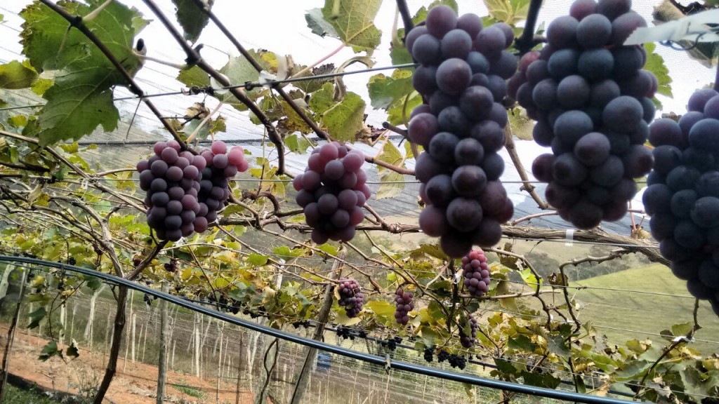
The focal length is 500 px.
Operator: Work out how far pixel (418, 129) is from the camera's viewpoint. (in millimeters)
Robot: approx. 387 millimeters
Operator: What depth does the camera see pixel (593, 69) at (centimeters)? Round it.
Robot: approx. 35 centimeters
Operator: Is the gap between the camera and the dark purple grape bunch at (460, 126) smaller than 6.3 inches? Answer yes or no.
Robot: no
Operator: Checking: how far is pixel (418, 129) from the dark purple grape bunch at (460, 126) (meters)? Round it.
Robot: approx. 0.03 meters
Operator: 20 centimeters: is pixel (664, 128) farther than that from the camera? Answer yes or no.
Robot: yes
